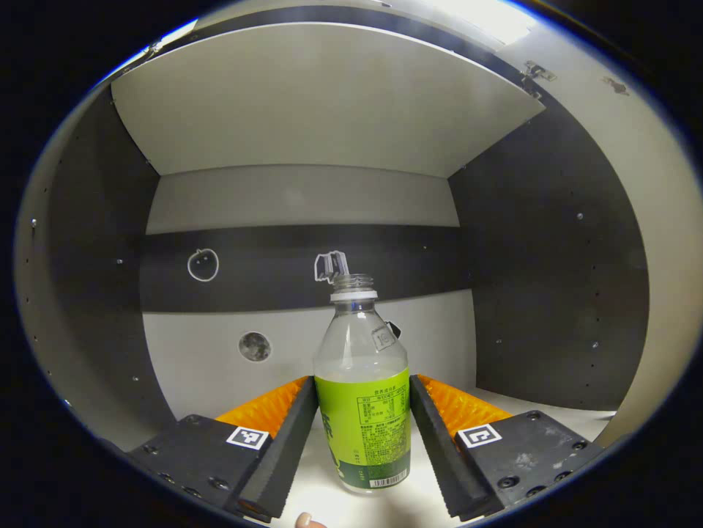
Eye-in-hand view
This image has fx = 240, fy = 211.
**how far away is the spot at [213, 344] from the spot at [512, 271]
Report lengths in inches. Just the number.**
16.1

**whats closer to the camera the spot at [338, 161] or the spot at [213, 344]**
spot at [213, 344]

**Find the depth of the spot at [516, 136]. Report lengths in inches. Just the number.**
8.4

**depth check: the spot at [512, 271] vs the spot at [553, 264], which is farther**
spot at [512, 271]

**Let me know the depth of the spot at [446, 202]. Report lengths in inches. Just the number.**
14.7

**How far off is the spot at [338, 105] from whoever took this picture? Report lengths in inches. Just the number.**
8.1

